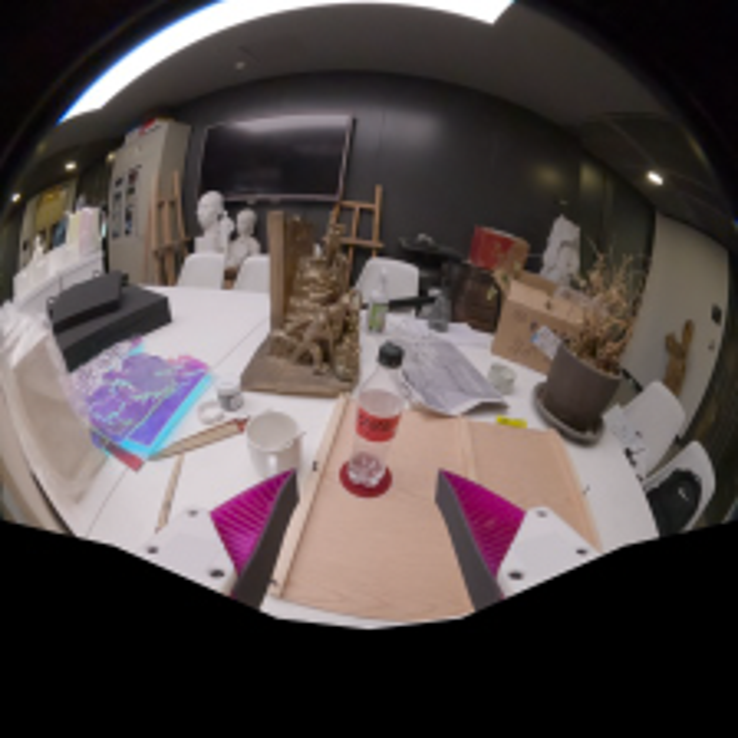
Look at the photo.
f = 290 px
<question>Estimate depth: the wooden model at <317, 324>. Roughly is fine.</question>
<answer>0.63 m</answer>
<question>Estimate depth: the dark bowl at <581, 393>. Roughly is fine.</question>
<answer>0.56 m</answer>
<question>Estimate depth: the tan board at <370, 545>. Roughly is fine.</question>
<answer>0.35 m</answer>
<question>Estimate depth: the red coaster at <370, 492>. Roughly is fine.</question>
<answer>0.44 m</answer>
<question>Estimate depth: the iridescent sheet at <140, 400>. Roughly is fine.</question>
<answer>0.46 m</answer>
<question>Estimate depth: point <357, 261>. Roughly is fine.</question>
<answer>2.44 m</answer>
